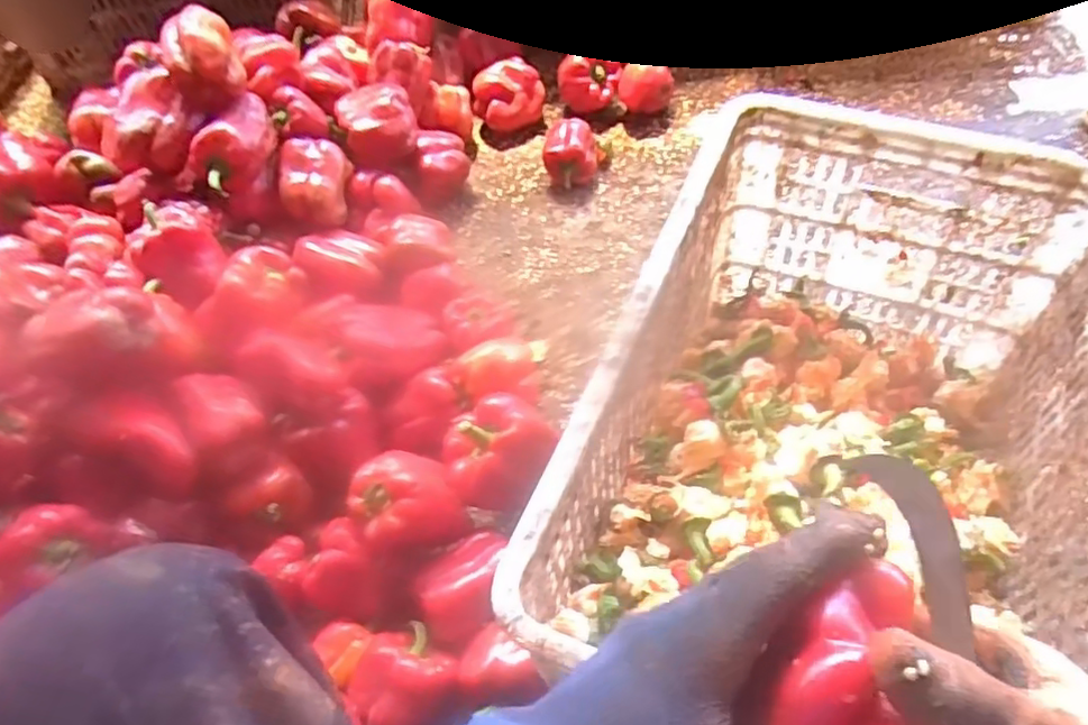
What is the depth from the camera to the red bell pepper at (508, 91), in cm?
109.2
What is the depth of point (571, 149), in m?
1.004
